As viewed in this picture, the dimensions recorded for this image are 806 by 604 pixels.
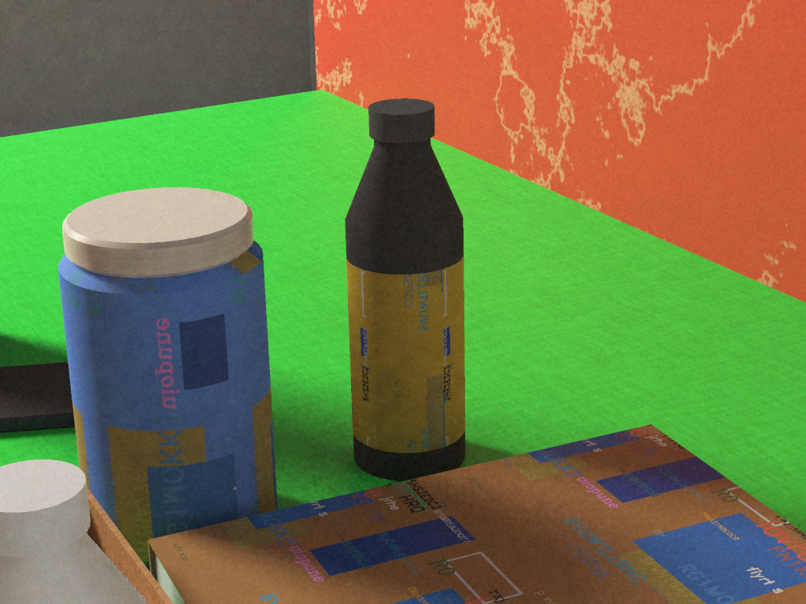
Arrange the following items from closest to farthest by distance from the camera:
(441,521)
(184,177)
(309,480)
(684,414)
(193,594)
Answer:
(193,594)
(441,521)
(309,480)
(684,414)
(184,177)

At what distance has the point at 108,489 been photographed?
2.202 ft

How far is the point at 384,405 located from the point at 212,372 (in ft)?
0.379

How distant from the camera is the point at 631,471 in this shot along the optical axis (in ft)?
2.283

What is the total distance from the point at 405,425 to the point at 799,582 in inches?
8.20

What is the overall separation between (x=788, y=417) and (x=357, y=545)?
276mm

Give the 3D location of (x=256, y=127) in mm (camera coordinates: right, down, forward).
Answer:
(-127, -152, 1372)

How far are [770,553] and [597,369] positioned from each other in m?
0.254

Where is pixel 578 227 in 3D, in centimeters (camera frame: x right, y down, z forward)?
(12.2, -5.2, 109.9)

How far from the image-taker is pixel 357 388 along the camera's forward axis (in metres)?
0.749

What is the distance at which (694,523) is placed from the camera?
652 mm

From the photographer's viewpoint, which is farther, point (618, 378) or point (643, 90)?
point (643, 90)

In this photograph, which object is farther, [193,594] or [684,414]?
[684,414]

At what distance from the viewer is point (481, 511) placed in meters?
0.665

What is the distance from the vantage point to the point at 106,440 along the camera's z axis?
0.662 meters

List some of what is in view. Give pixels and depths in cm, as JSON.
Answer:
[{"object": "jar", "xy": [169, 359], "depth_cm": 64.2}]

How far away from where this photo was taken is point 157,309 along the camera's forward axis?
63.3 centimetres

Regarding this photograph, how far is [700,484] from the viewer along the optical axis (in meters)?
0.683
